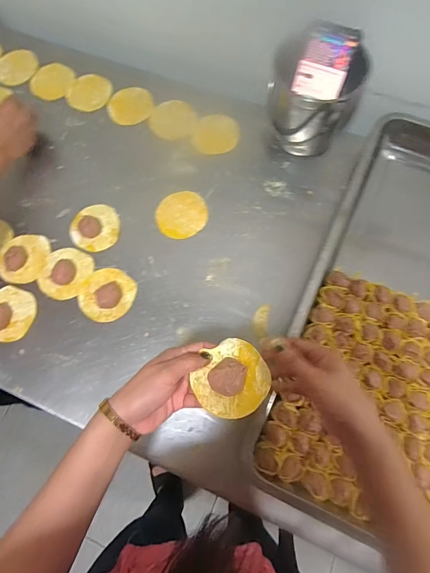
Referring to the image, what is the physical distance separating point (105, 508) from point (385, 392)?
959mm

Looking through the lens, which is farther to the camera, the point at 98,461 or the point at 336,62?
the point at 336,62

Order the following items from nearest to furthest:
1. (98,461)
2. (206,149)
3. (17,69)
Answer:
1. (98,461)
2. (206,149)
3. (17,69)

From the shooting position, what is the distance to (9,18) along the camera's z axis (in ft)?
2.622

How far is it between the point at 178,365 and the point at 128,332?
0.193 m

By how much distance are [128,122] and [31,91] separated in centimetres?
19.7

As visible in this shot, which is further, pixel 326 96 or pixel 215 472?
pixel 326 96

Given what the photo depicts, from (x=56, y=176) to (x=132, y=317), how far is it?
0.293 metres

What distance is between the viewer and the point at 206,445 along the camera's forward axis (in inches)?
18.54

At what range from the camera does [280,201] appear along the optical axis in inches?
23.05

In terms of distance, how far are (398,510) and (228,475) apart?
0.739ft

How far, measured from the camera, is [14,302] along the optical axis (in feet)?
1.772

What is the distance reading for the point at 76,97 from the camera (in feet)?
2.159

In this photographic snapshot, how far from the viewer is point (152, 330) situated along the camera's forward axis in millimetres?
524

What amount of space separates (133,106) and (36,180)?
0.712 feet

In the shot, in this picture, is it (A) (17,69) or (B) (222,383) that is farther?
(A) (17,69)

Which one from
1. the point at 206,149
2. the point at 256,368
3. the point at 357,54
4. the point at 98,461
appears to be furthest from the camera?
the point at 206,149

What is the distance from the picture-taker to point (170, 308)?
533mm

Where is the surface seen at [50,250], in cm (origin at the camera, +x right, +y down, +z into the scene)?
(-26.2, -5.7, 56.8)

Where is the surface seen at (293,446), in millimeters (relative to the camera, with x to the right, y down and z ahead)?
(97, 198, 443)

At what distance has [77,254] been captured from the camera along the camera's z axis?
0.565 m

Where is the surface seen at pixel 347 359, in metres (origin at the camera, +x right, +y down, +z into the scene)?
(0.176, 0.098, 0.475)

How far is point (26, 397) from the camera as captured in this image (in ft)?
1.642
